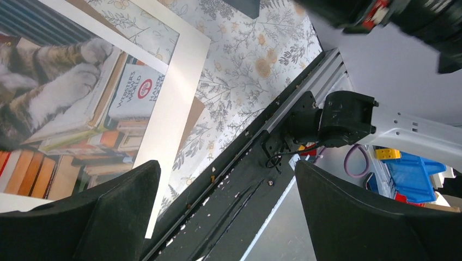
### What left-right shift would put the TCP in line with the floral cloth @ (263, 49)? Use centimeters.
right 6.4

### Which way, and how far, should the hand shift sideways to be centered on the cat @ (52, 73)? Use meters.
left 0.186

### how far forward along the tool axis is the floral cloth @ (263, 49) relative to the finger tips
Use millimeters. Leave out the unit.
337

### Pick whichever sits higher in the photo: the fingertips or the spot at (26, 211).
the fingertips

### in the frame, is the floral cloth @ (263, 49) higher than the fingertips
yes

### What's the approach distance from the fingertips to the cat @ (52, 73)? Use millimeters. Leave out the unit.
122

